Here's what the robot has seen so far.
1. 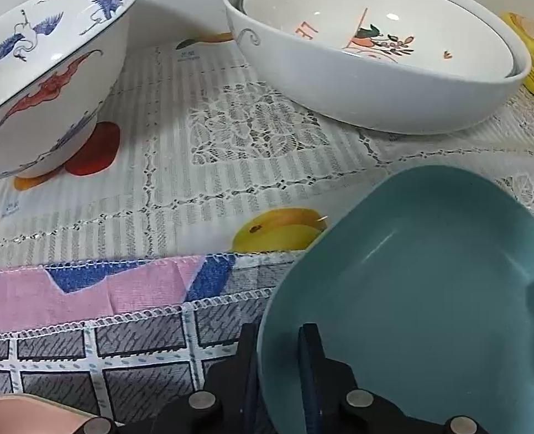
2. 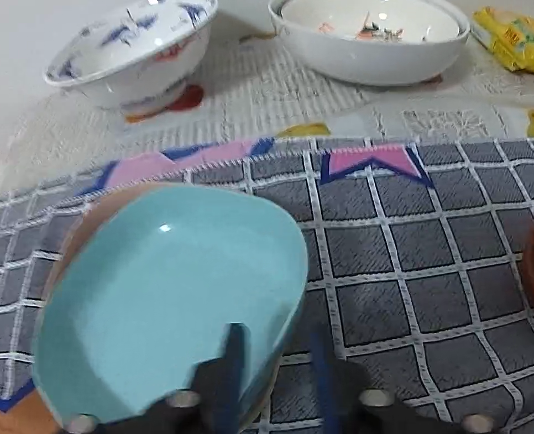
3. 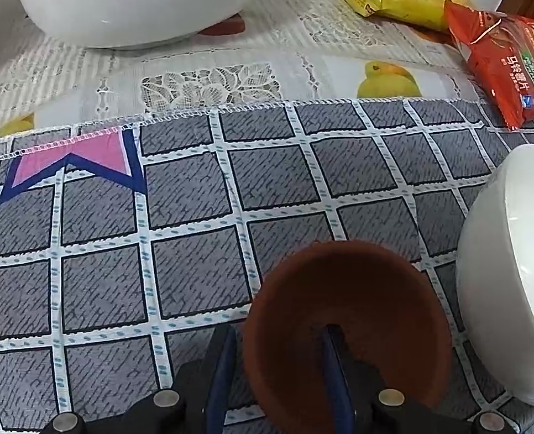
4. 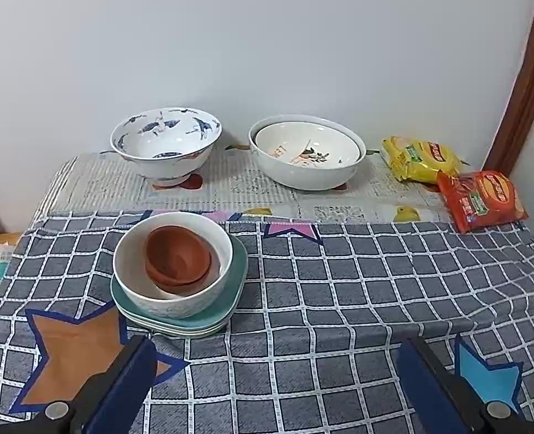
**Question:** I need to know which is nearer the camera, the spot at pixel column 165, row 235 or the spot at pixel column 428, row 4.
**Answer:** The spot at pixel column 165, row 235

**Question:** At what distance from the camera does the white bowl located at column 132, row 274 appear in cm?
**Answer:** Approx. 32.8 cm

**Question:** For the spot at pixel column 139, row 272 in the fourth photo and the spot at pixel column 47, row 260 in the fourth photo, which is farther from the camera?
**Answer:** The spot at pixel column 47, row 260 in the fourth photo

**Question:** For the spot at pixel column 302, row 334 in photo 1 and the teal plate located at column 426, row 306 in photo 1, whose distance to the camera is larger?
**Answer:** The teal plate located at column 426, row 306 in photo 1

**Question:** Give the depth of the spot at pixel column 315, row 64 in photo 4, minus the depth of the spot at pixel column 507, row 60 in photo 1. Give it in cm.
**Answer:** 42.5 cm

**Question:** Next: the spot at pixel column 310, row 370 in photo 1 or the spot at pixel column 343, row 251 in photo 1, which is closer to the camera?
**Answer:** The spot at pixel column 310, row 370 in photo 1

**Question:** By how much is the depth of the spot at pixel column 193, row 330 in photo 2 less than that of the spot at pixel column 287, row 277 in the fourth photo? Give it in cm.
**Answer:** 24.3 cm

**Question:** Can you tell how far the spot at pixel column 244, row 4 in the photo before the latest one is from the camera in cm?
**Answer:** Approx. 19.9 cm

